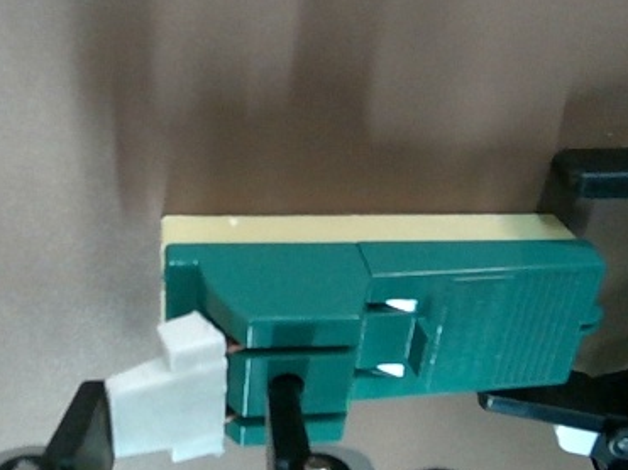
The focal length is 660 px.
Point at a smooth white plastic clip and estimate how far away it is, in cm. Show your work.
Pixel: (168, 403)
Endpoints: (107, 387), (225, 387)
Size in pixels = 225 - 107 = 118 px
Physical size ≈ 2.8 cm
Depth = focal length * physical size / size in pixels = 660 * 2.8 / 118 = 15.7 cm
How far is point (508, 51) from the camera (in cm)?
17.4
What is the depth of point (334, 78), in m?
0.172
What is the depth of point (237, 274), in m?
0.162
